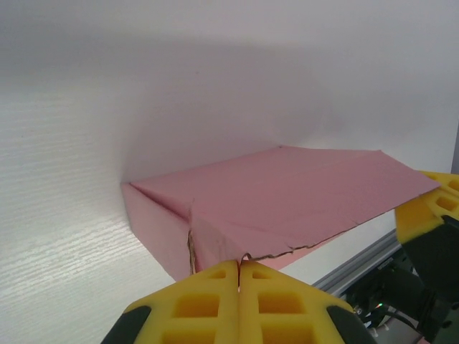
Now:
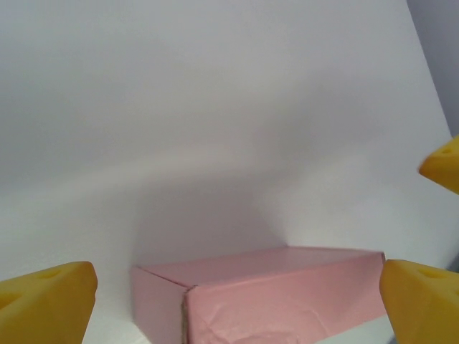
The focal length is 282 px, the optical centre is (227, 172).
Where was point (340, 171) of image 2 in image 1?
[351, 106]
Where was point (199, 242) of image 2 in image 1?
[191, 137]
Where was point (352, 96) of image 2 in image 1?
[393, 26]
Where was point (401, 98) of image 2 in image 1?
[439, 46]
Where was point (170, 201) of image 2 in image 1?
[169, 83]
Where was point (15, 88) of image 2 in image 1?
out of view
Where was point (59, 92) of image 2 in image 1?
out of view
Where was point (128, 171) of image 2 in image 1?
[126, 31]
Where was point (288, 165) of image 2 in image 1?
[303, 82]
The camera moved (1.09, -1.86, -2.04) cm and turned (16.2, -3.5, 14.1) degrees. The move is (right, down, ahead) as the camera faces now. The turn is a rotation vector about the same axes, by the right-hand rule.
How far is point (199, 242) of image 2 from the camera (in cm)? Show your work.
Same point in image 1: (191, 137)
Lens distortion: small
Corrected for the turn = (191, 137) rotated by (-16.2, 3.5, -14.1) degrees = (210, 224)
Parallax in y = 224 - 242 = -18 px
Pixels from centre = 224 - 172 = 52 px
Depth = (focal length * move down - pixels from centre * move ahead) / parallax = (282 * (-1.86) - 52 * (-2.04)) / (-18) = (-524.52 - (-106.08)) / (-18) = -418.44 / (-18) = 23.2 cm
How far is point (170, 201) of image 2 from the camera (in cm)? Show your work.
Same point in image 1: (169, 83)
Lens distortion: small
Corrected for the turn = (169, 83) rotated by (-16.2, 3.5, -14.1) degrees = (179, 179)
Parallax in y = 179 - 201 = -22 px
Pixels from centre = 179 - 172 = 7 px
Depth = (focal length * move down - pixels from centre * move ahead) / parallax = (282 * (-1.86) - 7 * (-2.04)) / (-22) = (-524.52 - (-14.28)) / (-22) = -510.24 / (-22) = 23.2 cm
